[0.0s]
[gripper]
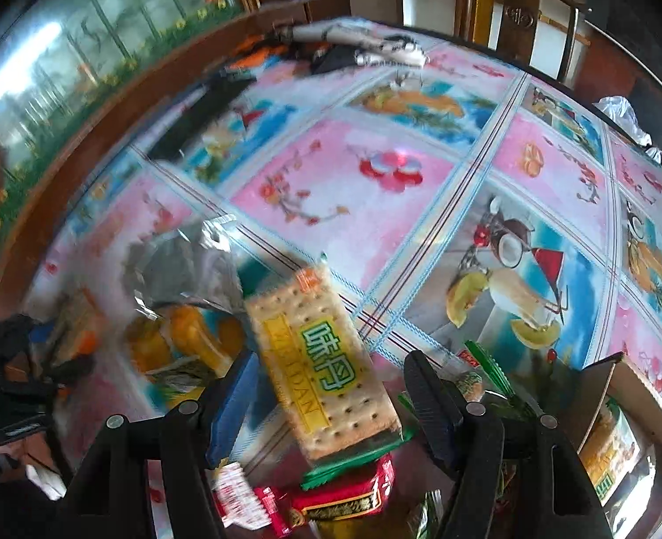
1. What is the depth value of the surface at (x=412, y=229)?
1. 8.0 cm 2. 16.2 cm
2
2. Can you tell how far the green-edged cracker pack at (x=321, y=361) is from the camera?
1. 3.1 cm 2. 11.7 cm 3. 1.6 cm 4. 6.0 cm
2
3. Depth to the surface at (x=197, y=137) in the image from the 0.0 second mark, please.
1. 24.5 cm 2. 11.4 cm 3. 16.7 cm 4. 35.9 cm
1
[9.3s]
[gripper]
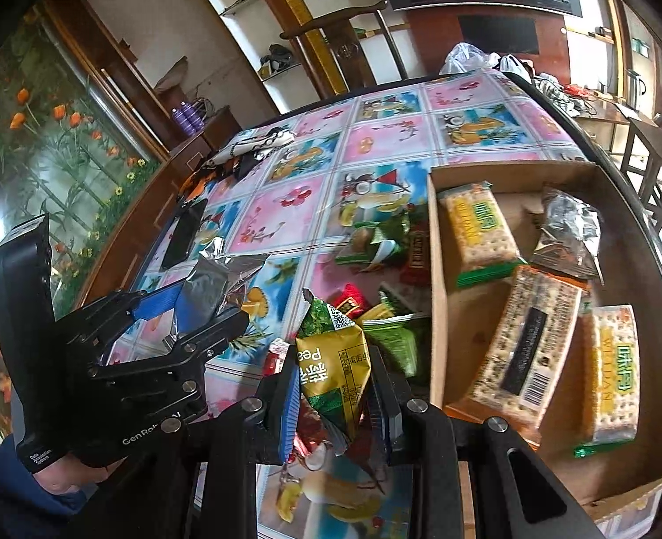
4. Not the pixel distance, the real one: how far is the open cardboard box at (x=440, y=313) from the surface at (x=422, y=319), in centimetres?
1.4 cm.
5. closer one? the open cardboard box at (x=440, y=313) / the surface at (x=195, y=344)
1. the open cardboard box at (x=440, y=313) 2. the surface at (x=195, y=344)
2
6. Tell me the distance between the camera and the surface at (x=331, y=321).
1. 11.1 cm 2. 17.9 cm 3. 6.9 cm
1
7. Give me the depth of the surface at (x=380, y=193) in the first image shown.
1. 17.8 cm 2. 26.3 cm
1
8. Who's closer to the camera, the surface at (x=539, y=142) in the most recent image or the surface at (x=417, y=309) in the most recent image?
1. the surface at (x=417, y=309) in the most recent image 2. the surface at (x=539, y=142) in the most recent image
1
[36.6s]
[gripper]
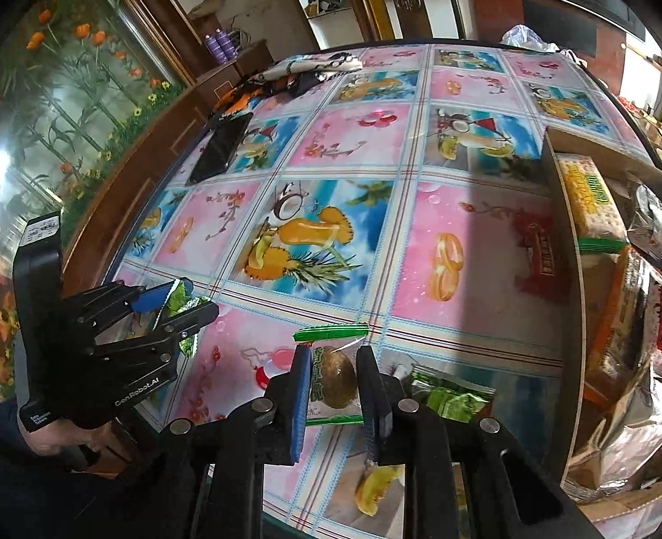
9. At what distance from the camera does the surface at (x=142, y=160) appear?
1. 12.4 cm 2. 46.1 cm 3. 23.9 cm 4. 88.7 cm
4
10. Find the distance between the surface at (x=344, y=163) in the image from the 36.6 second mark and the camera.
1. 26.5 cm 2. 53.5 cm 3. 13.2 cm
1
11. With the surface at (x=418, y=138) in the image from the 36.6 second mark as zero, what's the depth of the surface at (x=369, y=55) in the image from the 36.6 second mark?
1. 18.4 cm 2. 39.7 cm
1
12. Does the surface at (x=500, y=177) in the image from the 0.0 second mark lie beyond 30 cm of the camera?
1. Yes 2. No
2
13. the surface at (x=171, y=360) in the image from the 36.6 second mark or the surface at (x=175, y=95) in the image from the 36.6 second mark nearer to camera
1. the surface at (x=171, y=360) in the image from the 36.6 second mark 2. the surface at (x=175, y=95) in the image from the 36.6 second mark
1
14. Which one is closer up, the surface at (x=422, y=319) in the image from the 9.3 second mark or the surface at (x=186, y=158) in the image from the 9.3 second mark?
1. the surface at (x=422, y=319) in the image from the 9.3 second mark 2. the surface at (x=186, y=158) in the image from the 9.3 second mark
1
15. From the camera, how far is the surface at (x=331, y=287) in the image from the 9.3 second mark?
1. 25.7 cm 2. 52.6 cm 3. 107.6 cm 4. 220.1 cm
1
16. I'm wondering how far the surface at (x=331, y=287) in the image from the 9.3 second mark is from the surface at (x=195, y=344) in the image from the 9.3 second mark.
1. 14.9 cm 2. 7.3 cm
1
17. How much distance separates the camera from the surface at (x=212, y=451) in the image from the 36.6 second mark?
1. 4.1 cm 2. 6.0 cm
2
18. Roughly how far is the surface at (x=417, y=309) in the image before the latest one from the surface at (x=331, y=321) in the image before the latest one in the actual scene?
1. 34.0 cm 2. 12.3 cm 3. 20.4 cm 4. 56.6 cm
2
